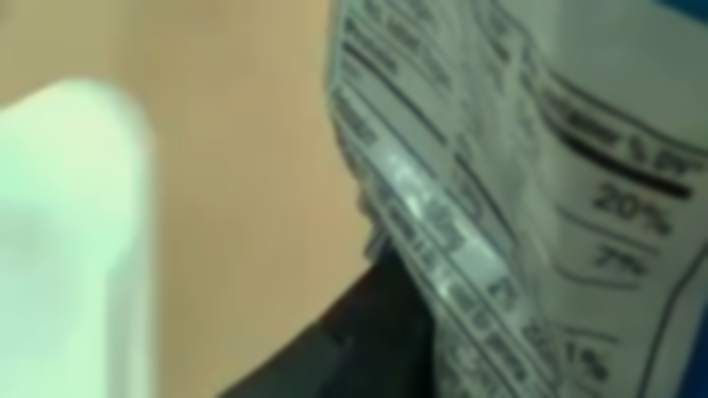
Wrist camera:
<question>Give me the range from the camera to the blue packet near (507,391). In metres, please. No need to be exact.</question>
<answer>Somewhere near 0.07 meters.</answer>
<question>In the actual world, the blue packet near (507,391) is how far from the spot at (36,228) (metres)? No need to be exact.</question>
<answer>Best guess: 0.25 meters.</answer>
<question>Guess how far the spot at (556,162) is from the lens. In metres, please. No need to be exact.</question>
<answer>Estimated at 0.06 meters.</answer>
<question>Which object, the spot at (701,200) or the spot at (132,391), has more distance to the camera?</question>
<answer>The spot at (132,391), I'd say.</answer>
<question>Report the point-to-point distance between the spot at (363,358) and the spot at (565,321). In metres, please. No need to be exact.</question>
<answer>About 0.02 meters apart.</answer>
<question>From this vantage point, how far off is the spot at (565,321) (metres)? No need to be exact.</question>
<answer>I'd say 0.06 meters.</answer>
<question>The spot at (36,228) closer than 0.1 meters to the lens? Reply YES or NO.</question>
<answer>NO</answer>
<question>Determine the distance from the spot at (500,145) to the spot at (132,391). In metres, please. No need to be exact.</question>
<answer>~0.17 meters</answer>
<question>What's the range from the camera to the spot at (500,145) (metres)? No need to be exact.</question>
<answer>Roughly 0.07 meters from the viewpoint.</answer>
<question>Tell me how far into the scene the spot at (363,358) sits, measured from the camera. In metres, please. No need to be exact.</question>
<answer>Its depth is about 0.07 meters.</answer>
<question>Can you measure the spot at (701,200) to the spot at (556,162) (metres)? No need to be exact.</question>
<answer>It's about 0.01 meters.</answer>
